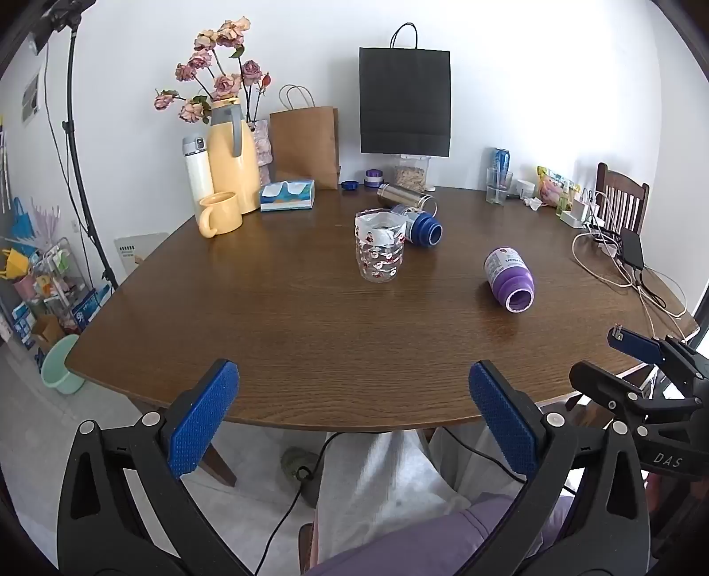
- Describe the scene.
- A dark brown wooden table stands against white walls, with paper bags, pink flowers, a yellow pitcher and mug, and several cups and containers on it. White and black cables lie on the right side. Black gripper jaws with blue pads are in the foreground, and someone's legs are visible below the table edge.
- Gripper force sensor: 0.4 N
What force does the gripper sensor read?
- The gripper force sensor reads 0.4 N.
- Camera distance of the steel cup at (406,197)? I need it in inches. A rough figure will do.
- Approx. 23 in
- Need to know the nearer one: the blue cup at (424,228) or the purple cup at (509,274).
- The purple cup
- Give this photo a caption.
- A robot gripper faces a brown wooden table with cups, bags and flowers on it.
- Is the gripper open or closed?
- It's wide open
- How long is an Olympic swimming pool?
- An Olympic swimming pool is 50 metres long.
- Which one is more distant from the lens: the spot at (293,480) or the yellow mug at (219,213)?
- The spot at (293,480)
